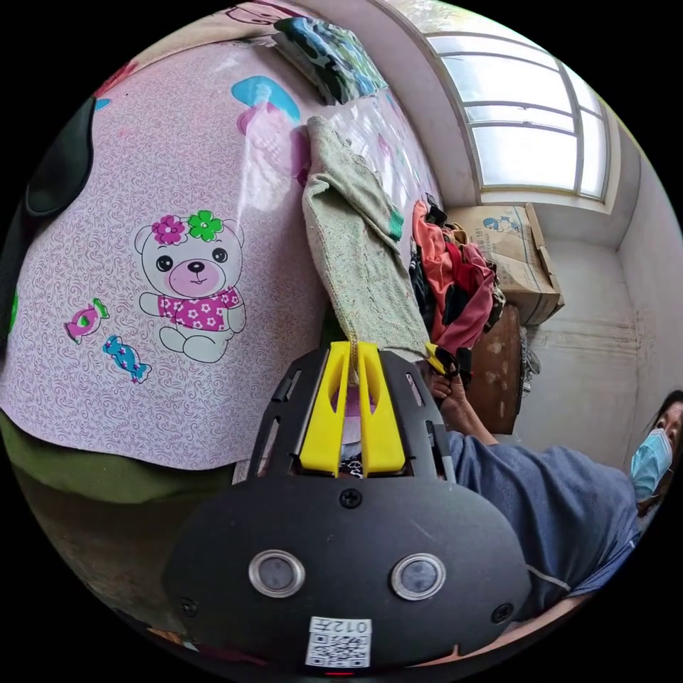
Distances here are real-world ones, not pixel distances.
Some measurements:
Between pixel (233,198) and pixel (292,304), the distance is 0.164 m.
Between pixel (484,382) and pixel (186,408), the distance is 1.847 m.
Between pixel (457,284) and pixel (519,329), the distance is 1.111 m.
Looking through the camera, pixel (233,206) is about 0.181 m away.
Of pixel (519,329) and pixel (457,284), nearest the camera position is pixel (457,284).
From the lens, pixel (233,198) is about 0.179 m away.
Comparing pixel (292,304) with pixel (484,382), the nearer to the camera is pixel (292,304).
